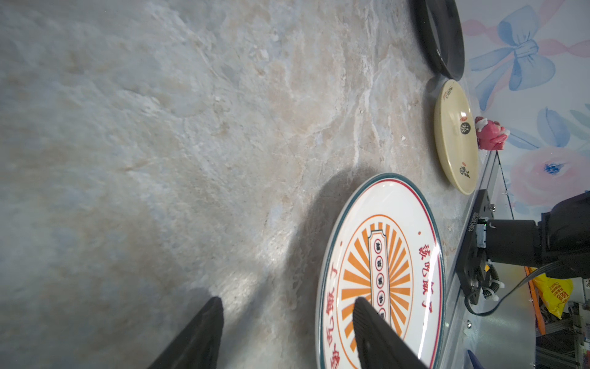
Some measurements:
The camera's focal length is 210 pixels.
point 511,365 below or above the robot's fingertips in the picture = Below.
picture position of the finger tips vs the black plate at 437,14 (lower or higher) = Lower.
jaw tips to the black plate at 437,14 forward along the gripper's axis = 31.0 centimeters.
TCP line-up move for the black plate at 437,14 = Right by 21.2 centimeters / up by 16.3 centimeters.
